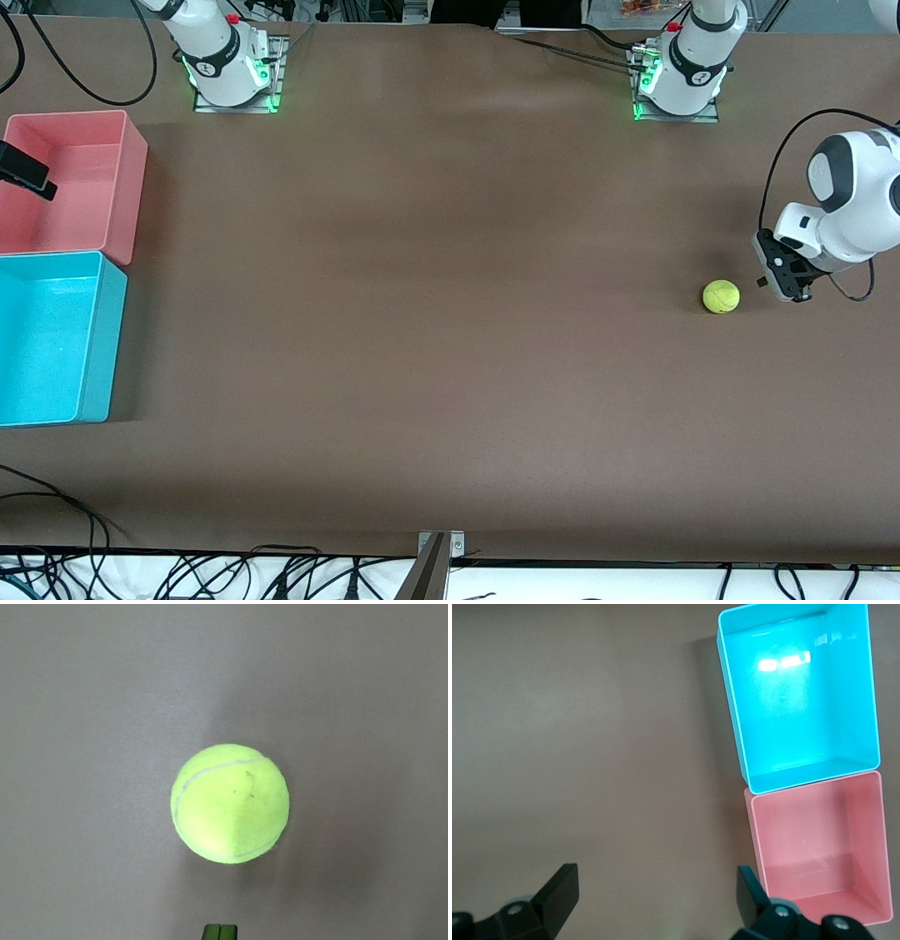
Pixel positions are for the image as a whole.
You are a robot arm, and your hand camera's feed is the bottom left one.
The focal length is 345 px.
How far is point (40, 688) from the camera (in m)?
0.21
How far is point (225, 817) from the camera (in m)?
0.17
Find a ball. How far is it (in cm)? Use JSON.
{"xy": [229, 803], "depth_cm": 16.7}
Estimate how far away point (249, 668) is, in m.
0.21
